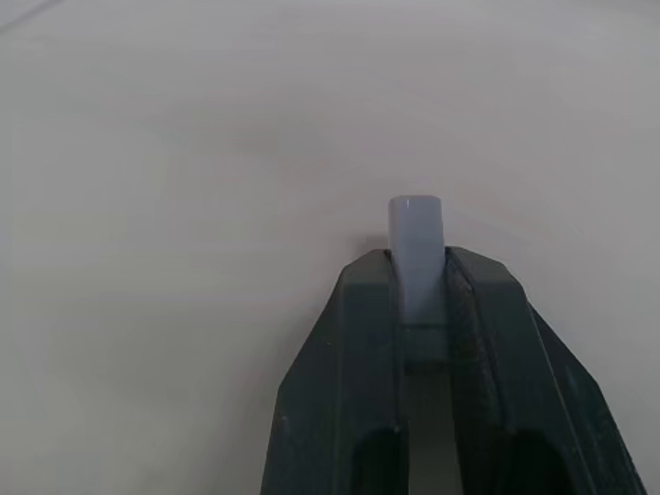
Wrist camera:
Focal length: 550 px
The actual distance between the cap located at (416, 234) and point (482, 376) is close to 0.032 m.
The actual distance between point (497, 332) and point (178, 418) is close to 0.051 m.
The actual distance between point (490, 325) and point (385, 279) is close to 0.016 m.
